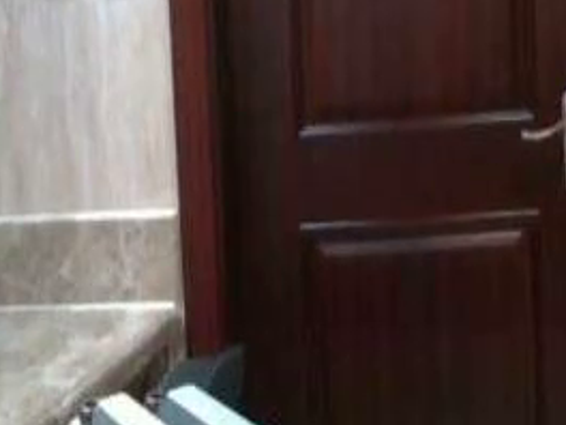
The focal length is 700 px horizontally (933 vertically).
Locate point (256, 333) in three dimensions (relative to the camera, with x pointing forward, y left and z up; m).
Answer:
(1.372, 0.047, -0.171)

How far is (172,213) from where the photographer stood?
126.0cm

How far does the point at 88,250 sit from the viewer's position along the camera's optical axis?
1.290 m

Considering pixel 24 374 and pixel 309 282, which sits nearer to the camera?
pixel 24 374

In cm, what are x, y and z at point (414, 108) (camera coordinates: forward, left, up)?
(128.1, -24.7, 14.6)

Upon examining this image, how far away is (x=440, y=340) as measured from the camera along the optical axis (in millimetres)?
1308

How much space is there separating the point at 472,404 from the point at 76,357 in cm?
70.9

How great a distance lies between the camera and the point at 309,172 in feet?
4.361

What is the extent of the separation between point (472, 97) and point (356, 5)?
0.252 metres

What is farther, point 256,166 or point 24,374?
point 256,166

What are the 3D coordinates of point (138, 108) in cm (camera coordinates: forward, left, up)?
(127.5, 25.3, 14.1)

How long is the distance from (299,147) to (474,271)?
37.5 cm

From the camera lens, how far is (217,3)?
125.0 cm

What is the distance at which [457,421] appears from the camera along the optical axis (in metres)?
1.317

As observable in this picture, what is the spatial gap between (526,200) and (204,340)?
0.610 m

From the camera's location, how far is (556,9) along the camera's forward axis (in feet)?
3.976

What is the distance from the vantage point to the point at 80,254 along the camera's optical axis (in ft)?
4.243

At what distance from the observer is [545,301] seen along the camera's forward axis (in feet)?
4.136

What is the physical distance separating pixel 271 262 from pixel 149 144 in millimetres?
281

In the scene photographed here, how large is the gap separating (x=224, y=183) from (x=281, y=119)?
0.151m
